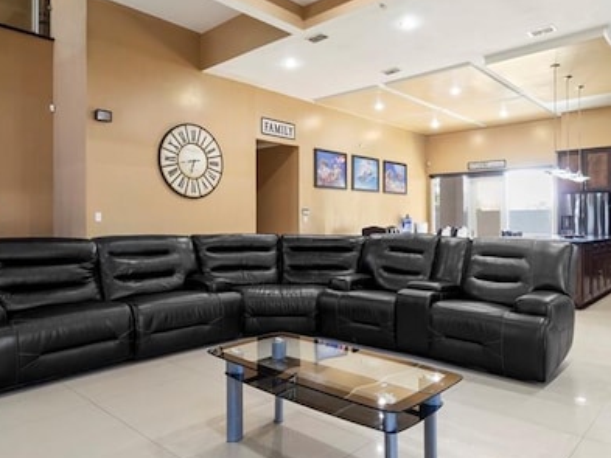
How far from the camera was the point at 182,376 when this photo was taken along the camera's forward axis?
328 centimetres

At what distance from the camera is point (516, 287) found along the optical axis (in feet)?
12.1

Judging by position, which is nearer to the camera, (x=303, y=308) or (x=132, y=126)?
(x=303, y=308)

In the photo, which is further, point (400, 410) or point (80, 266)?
point (80, 266)

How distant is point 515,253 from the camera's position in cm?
381

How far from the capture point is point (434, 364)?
3.59 meters

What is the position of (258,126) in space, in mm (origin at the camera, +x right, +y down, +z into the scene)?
(-734, -1592, 6775)

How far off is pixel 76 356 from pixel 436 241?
327 cm

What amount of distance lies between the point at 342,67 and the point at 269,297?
11.3 feet

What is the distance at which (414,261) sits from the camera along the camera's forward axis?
4.33 metres

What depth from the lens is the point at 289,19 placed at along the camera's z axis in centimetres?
462

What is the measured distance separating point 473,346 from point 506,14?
3342 millimetres

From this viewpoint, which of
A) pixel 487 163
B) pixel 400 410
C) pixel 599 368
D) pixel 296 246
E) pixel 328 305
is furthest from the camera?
pixel 487 163

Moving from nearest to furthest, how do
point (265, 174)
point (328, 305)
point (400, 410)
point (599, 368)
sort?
point (400, 410) → point (599, 368) → point (328, 305) → point (265, 174)

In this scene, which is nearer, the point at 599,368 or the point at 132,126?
the point at 599,368

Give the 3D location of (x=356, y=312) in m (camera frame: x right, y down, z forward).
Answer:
(0.46, 0.76, 4.03)

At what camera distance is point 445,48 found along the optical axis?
539 cm

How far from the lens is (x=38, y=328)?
3017 millimetres

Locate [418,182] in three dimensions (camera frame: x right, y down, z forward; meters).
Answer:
(2.72, -1.13, 10.72)

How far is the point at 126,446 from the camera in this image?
7.37 feet

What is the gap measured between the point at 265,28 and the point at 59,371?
4.08m

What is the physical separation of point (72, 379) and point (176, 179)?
2955 millimetres

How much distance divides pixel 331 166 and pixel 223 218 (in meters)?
2.81
